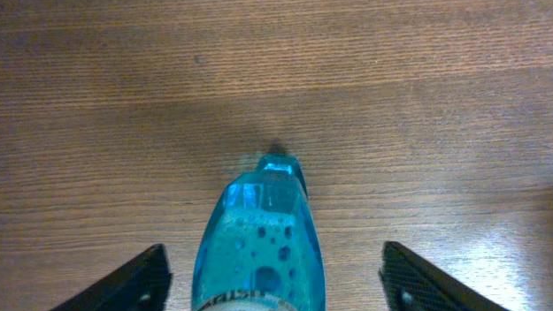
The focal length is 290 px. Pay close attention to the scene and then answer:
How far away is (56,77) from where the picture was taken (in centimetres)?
21.4

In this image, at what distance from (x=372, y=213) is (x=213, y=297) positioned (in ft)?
0.535

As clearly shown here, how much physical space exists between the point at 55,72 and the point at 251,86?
0.486 feet

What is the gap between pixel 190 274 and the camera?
0.217 m

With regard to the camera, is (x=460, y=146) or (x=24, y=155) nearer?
(x=460, y=146)

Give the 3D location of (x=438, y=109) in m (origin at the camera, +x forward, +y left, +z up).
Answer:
(0.198, -0.113, 0.032)

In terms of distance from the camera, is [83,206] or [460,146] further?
[83,206]

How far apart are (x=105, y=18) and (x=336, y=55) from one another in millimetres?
169

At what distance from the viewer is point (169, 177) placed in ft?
0.700

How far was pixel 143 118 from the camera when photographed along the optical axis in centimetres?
21.1

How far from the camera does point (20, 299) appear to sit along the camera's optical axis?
0.228 meters

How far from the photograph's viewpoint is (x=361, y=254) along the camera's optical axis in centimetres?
20.8

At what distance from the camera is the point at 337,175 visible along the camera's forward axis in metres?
0.205

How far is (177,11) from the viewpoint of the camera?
0.673ft

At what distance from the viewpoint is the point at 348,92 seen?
20.1 centimetres

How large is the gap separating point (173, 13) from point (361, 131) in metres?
0.158

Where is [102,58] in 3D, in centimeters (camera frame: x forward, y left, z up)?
(21.1, 12.8, 7.1)

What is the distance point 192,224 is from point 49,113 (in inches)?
5.38

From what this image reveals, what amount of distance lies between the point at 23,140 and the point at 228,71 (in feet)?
0.548

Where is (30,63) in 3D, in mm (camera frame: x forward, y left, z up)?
(214, 184, 69)
